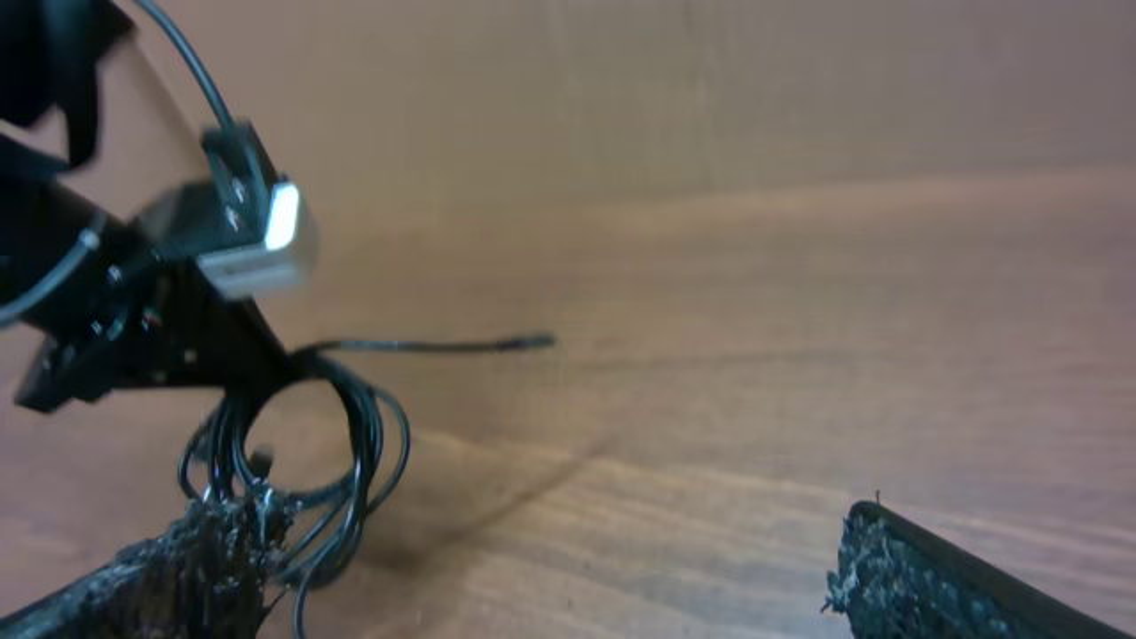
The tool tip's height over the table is 9 in.
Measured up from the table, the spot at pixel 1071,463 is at 0 in.
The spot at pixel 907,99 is 3 in above the table.
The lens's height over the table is 12 in.
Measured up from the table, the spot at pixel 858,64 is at 4 in.
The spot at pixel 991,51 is 4 in above the table.
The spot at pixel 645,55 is 6 in above the table.
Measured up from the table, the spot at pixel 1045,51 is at 4 in.
